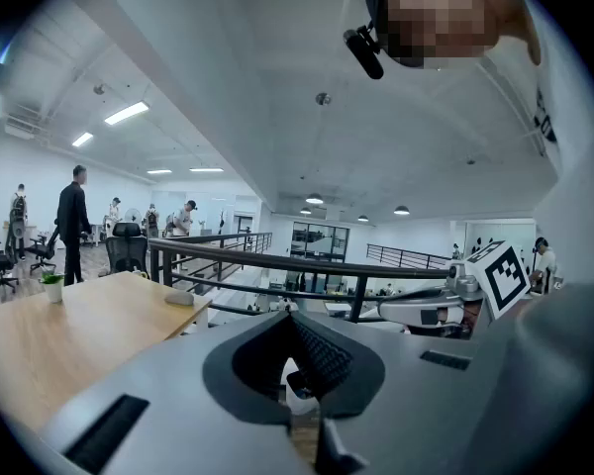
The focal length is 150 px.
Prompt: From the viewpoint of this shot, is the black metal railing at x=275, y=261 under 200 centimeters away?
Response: Yes.

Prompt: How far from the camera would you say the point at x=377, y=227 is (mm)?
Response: 8050 millimeters.

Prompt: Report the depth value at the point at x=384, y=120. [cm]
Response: 235.0 centimeters.

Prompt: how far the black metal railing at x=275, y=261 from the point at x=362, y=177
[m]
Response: 5.417 meters.

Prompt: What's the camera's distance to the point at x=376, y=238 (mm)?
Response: 7895 millimeters.

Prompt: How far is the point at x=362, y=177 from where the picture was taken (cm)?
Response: 505.1 centimeters.

